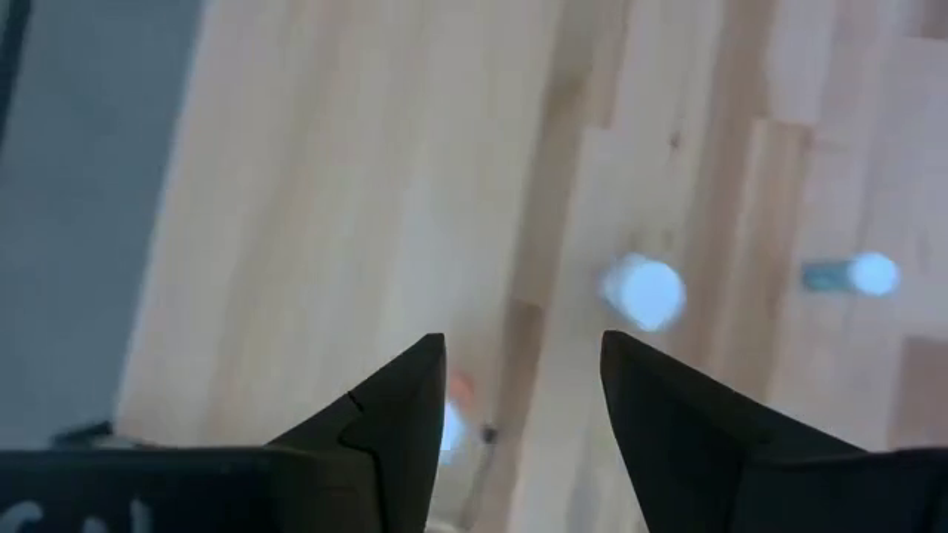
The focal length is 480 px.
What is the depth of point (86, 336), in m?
1.24
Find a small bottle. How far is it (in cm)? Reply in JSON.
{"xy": [640, 287], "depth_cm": 29.4}
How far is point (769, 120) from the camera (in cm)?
37.1
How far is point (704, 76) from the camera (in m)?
0.38
